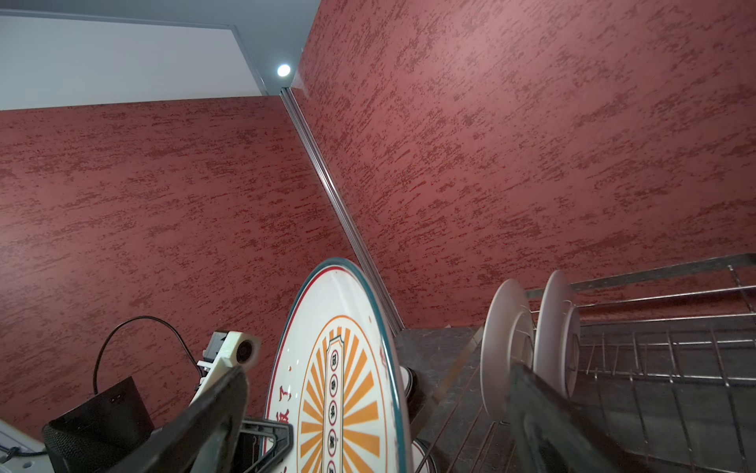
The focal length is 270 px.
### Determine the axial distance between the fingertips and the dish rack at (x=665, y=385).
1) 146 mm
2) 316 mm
1

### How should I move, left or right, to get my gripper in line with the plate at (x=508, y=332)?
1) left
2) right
2

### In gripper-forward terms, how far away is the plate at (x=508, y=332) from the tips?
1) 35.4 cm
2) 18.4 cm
2

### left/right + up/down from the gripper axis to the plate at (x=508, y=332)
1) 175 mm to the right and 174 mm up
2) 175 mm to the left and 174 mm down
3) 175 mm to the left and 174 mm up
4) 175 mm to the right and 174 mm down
4

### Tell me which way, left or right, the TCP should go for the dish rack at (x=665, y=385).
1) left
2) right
2

